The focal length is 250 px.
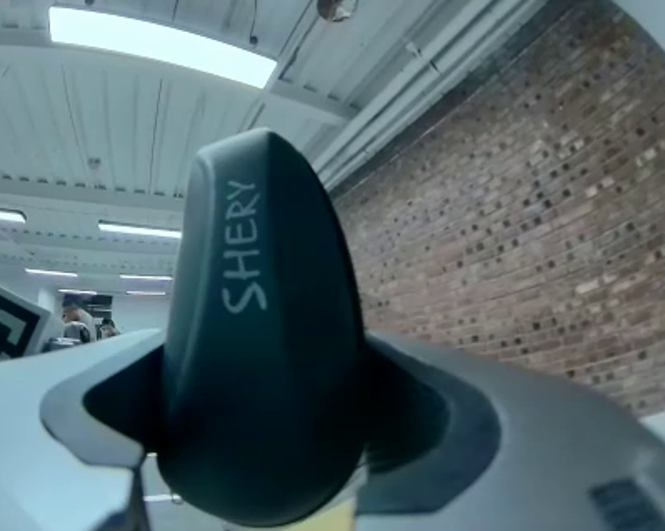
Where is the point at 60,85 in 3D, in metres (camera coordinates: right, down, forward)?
(-1.819, -1.167, 0.779)

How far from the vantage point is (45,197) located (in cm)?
152.8

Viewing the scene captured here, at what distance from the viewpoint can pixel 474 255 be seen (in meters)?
1.562

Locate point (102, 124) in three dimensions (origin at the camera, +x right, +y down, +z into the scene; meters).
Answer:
(-1.810, -1.077, 1.248)

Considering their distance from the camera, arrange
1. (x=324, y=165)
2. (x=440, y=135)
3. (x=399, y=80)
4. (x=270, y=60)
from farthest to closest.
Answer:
(x=324, y=165) > (x=440, y=135) > (x=399, y=80) > (x=270, y=60)

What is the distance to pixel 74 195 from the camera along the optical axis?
1.752 m

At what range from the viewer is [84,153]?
4.721 ft

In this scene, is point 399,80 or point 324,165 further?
point 324,165

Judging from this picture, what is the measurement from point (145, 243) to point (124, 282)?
3.321 ft

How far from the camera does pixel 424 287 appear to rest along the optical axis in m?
1.841

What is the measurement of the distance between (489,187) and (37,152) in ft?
12.172

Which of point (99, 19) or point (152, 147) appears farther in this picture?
point (152, 147)

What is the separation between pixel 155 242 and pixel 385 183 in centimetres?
380.9

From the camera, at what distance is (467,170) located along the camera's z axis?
5.023 ft

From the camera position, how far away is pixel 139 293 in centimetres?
406.4

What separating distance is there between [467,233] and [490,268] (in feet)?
0.839

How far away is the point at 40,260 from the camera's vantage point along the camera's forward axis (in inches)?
111.60
